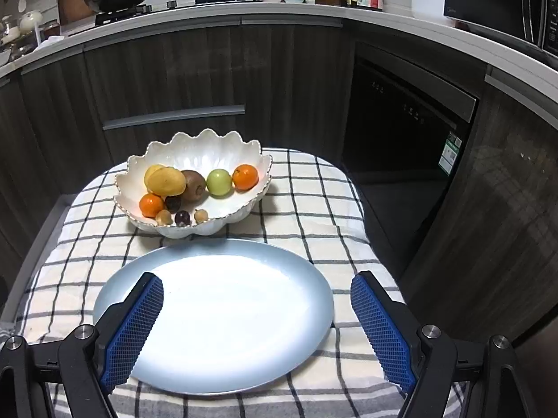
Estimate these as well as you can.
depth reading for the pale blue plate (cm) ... 33
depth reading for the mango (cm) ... 44
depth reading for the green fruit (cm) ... 49
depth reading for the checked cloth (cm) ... 48
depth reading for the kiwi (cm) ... 47
